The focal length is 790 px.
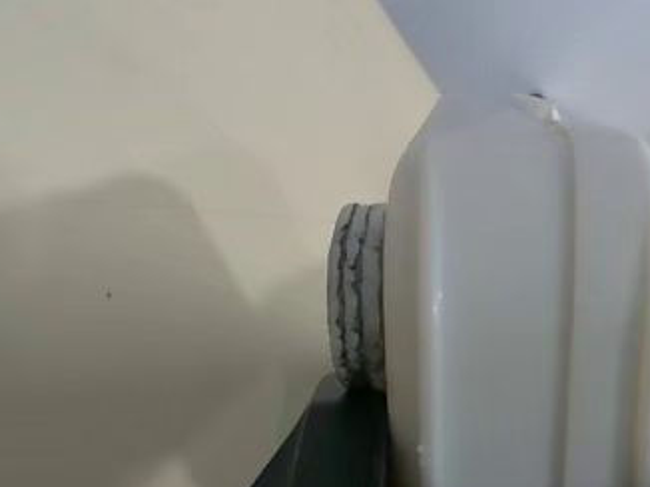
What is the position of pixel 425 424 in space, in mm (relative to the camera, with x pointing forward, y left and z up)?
(67, -9, -16)

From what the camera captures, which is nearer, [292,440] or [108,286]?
[292,440]

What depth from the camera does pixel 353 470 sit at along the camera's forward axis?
0.066 m

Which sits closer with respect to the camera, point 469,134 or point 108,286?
point 469,134

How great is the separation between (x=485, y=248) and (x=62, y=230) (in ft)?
0.681

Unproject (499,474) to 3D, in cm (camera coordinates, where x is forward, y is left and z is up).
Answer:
(6.7, -1.5, -2.0)

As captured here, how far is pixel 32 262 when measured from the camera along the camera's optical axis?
0.781 ft

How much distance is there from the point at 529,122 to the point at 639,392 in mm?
28

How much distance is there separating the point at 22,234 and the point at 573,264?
205mm

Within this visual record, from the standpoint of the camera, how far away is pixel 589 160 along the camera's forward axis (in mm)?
71

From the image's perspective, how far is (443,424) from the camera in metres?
0.067

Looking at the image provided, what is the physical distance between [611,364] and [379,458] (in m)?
0.022

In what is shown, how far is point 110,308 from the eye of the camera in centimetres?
24.9

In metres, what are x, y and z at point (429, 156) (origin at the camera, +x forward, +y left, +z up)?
(0.074, -0.010, 0.008)

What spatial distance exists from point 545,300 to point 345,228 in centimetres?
2.5

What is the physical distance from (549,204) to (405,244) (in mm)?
13

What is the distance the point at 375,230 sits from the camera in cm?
8.1

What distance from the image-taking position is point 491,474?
0.067 meters

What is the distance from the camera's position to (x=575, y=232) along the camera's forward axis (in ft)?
0.222

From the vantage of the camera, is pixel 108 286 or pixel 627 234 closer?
pixel 627 234

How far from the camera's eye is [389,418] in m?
0.072
